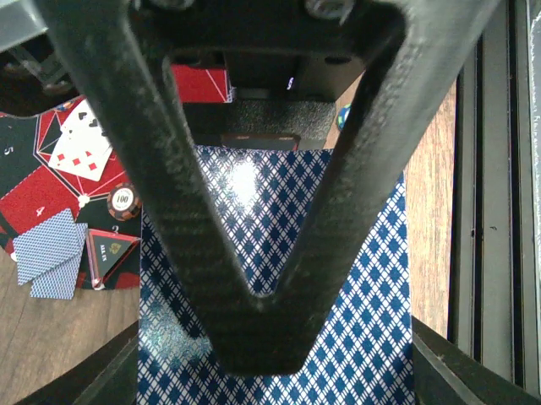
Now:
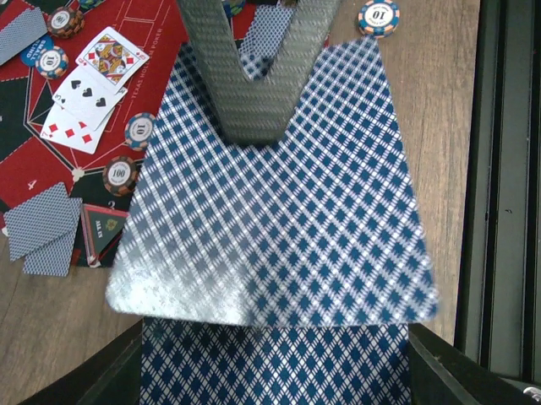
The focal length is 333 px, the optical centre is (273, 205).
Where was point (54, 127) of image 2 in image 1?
[62, 157]
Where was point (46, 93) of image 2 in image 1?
[54, 124]
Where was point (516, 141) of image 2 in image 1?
[498, 161]
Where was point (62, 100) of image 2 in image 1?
[70, 131]
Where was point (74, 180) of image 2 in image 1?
[80, 206]
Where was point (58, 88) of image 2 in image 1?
[66, 119]
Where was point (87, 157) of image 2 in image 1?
[92, 184]
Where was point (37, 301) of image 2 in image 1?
[43, 324]
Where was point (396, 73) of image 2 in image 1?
hidden
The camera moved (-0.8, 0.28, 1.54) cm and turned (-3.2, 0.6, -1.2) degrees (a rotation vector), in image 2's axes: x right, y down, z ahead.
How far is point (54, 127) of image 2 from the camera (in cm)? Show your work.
Same point in image 1: (62, 157)
Lens distortion: small
Without the rotation = (62, 157) rotated by (3.2, -0.6, 1.2) degrees = (56, 133)
Disparity in y = 133 - 127 = 6 px, too small to triangulate
Depth: about 39.3 cm
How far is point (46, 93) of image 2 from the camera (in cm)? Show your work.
Same point in image 1: (54, 124)
Lens distortion: small
Without the rotation = (54, 124) rotated by (3.2, -0.6, 1.2) degrees = (47, 99)
Disparity in y = 99 - 93 = 6 px, too small to triangulate
Depth: about 41.1 cm
